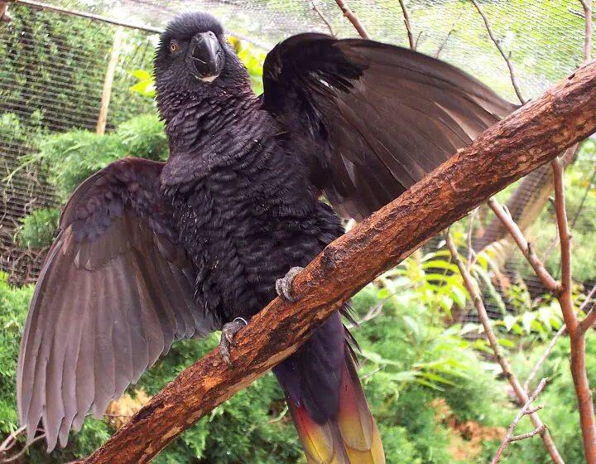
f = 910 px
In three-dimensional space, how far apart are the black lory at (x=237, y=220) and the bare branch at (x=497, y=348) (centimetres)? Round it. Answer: 21 centimetres
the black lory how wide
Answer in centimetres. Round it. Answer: 32 centimetres
